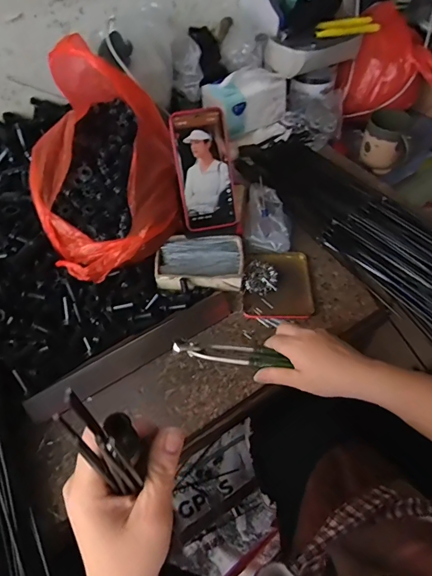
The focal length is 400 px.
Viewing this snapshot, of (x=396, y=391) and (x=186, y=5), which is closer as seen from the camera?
(x=396, y=391)

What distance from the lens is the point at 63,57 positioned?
1.784 feet

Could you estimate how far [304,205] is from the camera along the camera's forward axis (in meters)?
0.696

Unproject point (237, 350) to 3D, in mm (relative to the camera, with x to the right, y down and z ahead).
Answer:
(26, 76, 499)

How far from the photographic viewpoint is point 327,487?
596 mm

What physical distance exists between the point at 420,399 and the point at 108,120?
1.878 feet

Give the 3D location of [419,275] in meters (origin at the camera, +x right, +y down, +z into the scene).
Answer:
(0.294, -0.019, 0.585)

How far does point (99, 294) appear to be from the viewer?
57.1 cm

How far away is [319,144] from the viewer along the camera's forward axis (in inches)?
33.56

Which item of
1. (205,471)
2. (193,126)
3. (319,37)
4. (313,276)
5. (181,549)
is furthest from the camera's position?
(205,471)

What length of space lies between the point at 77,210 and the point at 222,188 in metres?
0.208

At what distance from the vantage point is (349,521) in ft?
1.733

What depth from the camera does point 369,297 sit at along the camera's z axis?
0.601 m

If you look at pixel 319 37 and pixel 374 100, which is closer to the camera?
pixel 319 37

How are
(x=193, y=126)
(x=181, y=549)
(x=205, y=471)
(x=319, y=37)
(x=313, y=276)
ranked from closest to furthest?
1. (x=193, y=126)
2. (x=313, y=276)
3. (x=319, y=37)
4. (x=181, y=549)
5. (x=205, y=471)

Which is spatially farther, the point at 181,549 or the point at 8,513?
the point at 181,549

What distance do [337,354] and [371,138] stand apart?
1.861 ft

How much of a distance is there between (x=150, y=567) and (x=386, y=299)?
47.9cm

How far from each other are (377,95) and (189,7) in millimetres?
439

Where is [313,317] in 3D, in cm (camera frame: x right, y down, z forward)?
(14.1, 4.2, 58.6)

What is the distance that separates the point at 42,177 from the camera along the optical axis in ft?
1.873

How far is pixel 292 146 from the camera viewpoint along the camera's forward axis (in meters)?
0.787

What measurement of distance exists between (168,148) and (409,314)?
426mm
